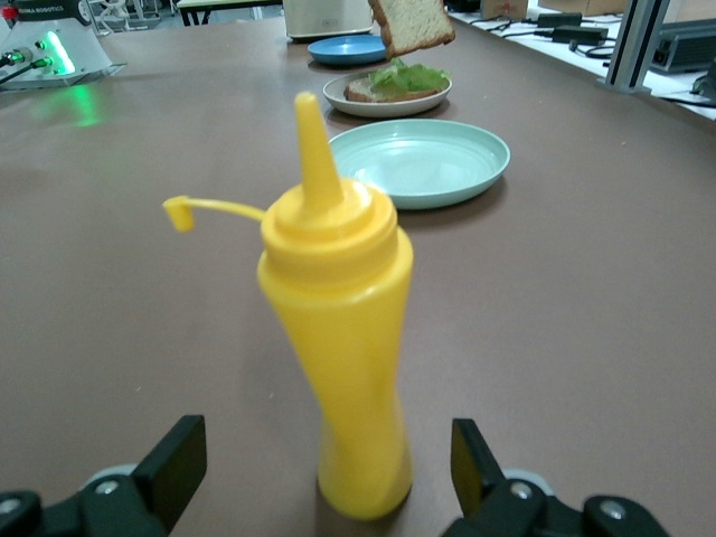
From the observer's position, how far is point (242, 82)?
2.757ft

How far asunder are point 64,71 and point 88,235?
736 mm

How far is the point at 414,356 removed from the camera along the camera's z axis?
0.882 feet

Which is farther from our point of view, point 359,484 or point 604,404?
point 604,404

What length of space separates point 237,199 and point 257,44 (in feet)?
2.957

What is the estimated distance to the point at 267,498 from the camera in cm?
20.5

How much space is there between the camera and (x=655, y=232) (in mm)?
360

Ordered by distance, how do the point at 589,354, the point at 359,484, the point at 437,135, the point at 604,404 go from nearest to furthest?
the point at 359,484, the point at 604,404, the point at 589,354, the point at 437,135

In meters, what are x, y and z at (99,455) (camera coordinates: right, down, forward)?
(-0.139, 0.099, 0.228)

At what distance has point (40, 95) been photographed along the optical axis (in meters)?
0.851

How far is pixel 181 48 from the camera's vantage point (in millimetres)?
1178

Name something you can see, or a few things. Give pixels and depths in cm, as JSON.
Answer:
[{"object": "yellow squeeze bottle", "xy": [336, 324], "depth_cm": 12.7}]

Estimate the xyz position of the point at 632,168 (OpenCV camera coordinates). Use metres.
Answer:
(0.289, -0.108, 0.457)

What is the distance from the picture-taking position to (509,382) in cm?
24.9

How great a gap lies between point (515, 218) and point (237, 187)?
0.289m

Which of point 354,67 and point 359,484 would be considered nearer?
point 359,484

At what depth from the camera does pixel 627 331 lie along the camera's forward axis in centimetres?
27.5

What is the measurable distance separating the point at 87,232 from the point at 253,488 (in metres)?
0.329
